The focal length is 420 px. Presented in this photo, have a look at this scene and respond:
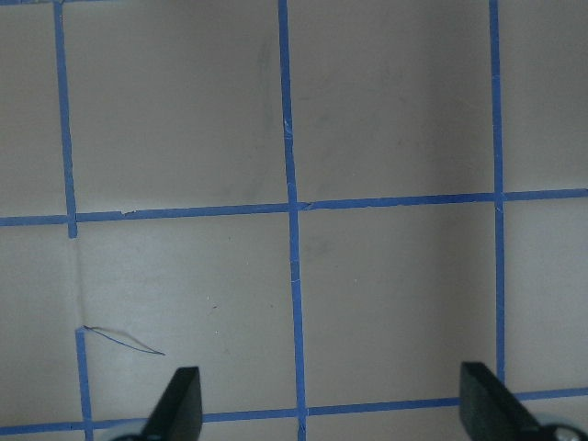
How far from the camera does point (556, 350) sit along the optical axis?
1.668ft

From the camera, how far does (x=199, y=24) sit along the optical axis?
18.32 inches

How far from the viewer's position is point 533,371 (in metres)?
0.51

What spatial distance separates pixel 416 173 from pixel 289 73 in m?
0.18

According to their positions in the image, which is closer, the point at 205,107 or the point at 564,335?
the point at 205,107

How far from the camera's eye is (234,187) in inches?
18.87

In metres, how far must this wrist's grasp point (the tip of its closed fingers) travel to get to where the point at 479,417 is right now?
0.05

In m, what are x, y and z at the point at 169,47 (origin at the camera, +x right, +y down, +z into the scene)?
(-0.143, -0.187, 0.466)

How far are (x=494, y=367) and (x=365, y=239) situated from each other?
8.73 inches

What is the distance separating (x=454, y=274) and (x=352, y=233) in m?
0.13

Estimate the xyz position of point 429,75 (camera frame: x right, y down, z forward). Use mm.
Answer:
(147, -160, 480)

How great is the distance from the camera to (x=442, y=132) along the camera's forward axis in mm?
485

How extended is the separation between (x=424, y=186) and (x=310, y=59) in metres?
0.19

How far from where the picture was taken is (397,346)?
0.50m

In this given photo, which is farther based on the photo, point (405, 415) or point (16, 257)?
point (405, 415)

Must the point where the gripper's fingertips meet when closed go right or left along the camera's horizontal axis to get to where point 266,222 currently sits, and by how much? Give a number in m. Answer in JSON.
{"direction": "left", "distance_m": 0.048}

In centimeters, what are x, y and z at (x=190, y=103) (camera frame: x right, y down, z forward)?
(-12.1, -12.7, 47.1)

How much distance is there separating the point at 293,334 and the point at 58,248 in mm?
283

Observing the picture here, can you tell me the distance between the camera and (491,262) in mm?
498

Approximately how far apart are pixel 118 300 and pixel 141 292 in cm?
2.7

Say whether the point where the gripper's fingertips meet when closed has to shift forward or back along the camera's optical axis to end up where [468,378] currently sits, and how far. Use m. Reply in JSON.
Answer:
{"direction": "back", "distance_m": 0.021}

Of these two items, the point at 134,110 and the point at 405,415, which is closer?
the point at 134,110

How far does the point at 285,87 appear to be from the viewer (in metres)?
0.47

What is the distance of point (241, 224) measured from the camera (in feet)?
1.58

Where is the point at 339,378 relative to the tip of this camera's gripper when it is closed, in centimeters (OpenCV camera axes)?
(3.6, 13.0, 34.0)
